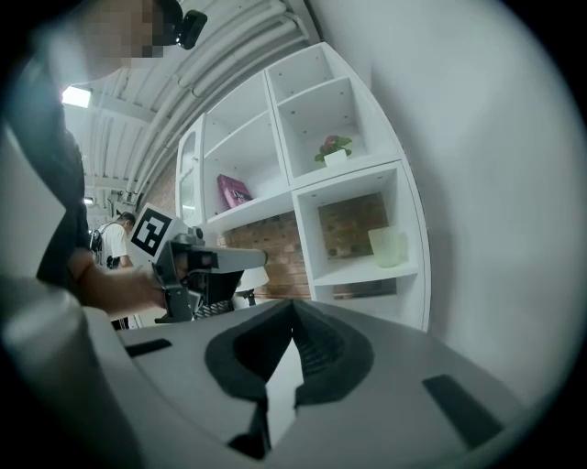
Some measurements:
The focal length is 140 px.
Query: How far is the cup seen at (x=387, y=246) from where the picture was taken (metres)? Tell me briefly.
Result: The depth of the cup seen at (x=387, y=246) is 0.294m.
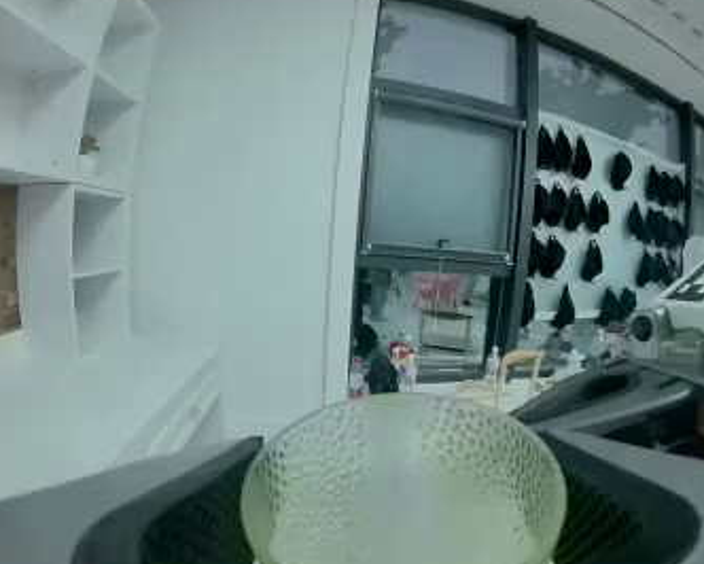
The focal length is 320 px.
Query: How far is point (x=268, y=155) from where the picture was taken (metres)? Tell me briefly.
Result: The depth of point (x=268, y=155) is 1.190m.
